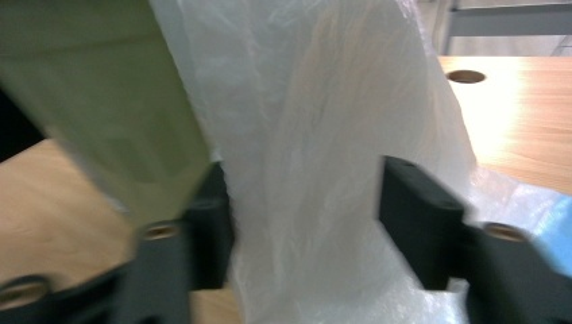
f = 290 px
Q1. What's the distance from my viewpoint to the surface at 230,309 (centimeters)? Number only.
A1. 19

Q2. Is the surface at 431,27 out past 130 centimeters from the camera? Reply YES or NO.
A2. YES

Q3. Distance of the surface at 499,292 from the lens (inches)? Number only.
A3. 2

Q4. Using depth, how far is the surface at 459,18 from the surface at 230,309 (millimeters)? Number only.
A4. 1893

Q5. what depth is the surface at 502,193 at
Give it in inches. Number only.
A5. 9

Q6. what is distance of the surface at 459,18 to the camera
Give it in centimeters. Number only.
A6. 157

